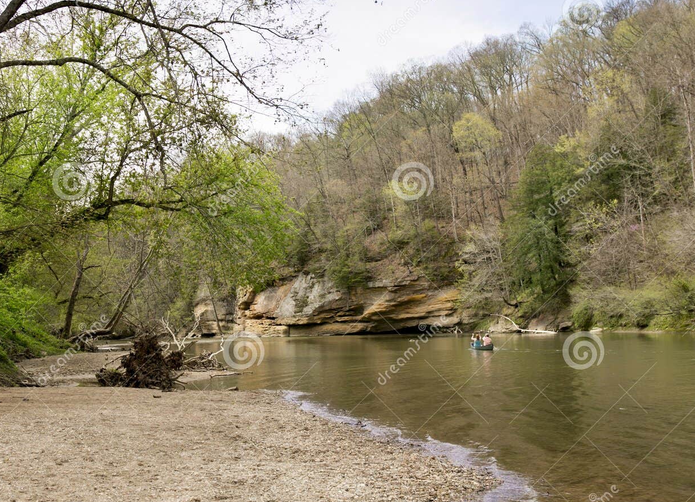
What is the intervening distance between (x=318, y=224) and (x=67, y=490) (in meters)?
59.6

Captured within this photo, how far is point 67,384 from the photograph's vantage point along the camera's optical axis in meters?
16.8

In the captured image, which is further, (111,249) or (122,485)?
(111,249)

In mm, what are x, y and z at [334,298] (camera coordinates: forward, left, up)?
(61522, 1315, -4762)

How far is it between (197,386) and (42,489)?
13.7 m

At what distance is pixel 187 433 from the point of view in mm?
9500

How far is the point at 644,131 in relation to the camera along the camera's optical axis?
47.1 metres

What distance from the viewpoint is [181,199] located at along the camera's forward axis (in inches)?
519

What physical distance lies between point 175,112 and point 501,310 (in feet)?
148

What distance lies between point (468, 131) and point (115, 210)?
51304mm

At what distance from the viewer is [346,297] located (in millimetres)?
61346

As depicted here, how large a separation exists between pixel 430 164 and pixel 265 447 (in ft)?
194

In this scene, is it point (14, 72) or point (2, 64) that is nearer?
point (2, 64)

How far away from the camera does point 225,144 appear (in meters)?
11.3

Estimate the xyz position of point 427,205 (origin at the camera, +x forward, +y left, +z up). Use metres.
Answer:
(64.29, -8.25, 4.63)

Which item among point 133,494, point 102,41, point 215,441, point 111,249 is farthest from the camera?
point 111,249

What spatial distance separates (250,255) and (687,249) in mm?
28702

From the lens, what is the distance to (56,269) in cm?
3163

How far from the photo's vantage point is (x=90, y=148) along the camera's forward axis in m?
18.1

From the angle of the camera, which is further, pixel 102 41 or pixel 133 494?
pixel 102 41

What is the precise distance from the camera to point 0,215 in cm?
1815

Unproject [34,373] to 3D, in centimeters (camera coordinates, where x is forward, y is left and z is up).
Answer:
(1950, 1009, -394)

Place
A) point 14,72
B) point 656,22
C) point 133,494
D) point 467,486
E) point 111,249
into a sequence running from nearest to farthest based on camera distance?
1. point 133,494
2. point 467,486
3. point 14,72
4. point 111,249
5. point 656,22
